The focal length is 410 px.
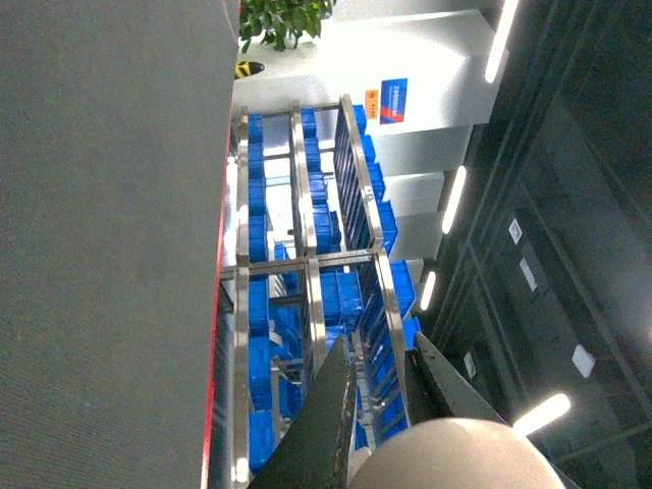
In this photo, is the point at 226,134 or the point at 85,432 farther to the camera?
the point at 226,134

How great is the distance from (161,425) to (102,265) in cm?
20.7

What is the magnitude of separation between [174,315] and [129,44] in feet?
1.069

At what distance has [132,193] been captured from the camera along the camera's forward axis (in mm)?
433

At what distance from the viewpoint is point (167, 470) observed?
46.1 centimetres

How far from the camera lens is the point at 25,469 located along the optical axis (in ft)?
0.821

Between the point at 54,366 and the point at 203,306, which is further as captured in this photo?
the point at 203,306

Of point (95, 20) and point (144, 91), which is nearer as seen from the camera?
point (95, 20)

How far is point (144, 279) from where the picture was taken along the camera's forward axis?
443mm

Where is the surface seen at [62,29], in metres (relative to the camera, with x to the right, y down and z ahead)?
(-0.222, -0.183, 0.327)

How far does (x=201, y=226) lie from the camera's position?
68.0cm

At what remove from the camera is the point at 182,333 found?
1.804 feet

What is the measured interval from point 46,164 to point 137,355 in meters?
0.205

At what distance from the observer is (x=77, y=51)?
34.7cm

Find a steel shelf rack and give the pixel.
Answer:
(305, 266)

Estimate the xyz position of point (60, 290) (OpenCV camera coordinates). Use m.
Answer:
(-0.202, 0.027, 0.296)

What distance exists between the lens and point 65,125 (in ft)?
1.048

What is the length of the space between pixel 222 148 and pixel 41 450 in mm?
728
